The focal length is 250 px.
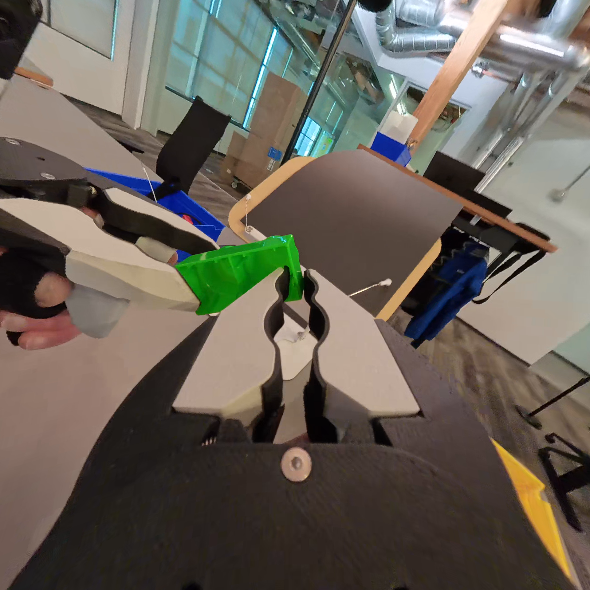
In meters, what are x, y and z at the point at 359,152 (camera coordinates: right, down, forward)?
(0.155, -0.340, 0.589)

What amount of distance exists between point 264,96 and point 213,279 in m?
4.506

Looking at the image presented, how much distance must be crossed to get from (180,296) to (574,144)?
504.8 centimetres

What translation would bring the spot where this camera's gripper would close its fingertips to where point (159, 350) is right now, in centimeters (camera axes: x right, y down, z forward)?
(-20.0, 9.7, 21.1)

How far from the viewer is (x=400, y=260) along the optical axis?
41.0cm

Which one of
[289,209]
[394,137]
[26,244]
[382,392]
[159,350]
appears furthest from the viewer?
[394,137]

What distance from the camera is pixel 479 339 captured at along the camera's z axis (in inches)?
153.29

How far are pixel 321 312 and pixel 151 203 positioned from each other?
159mm

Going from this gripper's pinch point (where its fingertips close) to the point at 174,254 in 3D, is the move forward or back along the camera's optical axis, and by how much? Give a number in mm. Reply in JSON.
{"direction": "forward", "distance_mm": 43}

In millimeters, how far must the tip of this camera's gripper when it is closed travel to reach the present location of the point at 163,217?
101

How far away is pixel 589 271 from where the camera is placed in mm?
3243

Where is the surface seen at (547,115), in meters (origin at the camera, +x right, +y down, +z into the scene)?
(2.678, -1.906, 2.626)

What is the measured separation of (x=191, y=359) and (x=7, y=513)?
26.8 cm

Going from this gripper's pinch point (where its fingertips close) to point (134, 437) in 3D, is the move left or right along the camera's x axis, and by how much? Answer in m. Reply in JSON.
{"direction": "left", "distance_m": 0.038}

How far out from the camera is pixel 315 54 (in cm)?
423.7

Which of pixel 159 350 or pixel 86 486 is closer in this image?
pixel 86 486

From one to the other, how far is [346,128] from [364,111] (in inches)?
16.50

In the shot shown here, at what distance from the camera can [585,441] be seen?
2.687m

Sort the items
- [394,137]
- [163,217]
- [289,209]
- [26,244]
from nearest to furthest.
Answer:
[26,244], [163,217], [289,209], [394,137]

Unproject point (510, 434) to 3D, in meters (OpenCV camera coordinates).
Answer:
(1.800, 1.163, 2.070)

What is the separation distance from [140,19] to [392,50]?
3619mm

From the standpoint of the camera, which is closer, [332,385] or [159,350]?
[332,385]

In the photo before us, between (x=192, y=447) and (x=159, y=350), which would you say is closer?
(x=192, y=447)

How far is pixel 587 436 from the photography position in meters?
2.811

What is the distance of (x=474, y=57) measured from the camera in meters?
2.055

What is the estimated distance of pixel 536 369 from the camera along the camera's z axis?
12.877 feet

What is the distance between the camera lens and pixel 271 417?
359 mm
